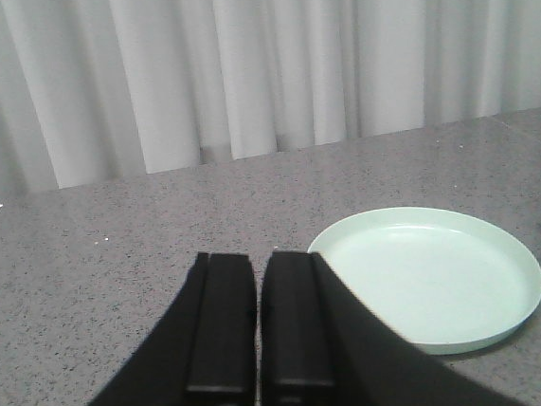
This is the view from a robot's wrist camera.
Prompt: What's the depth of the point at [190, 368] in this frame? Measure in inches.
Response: 2.9in

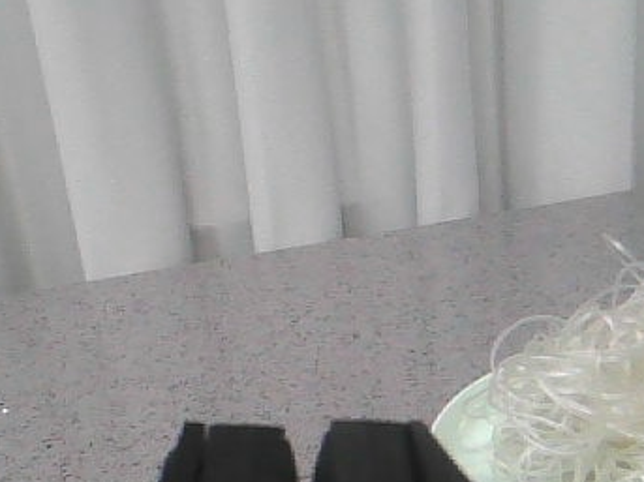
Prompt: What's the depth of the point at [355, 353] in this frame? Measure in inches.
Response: 21.7in

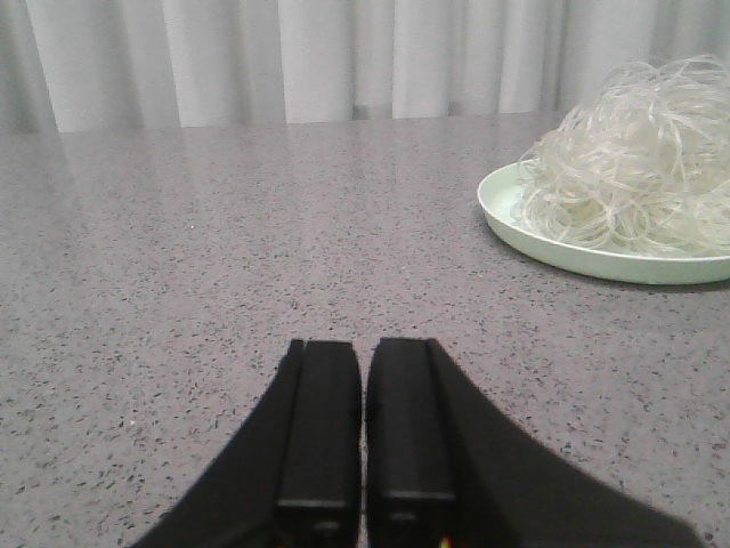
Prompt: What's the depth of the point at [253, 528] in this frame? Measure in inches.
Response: 2.5in

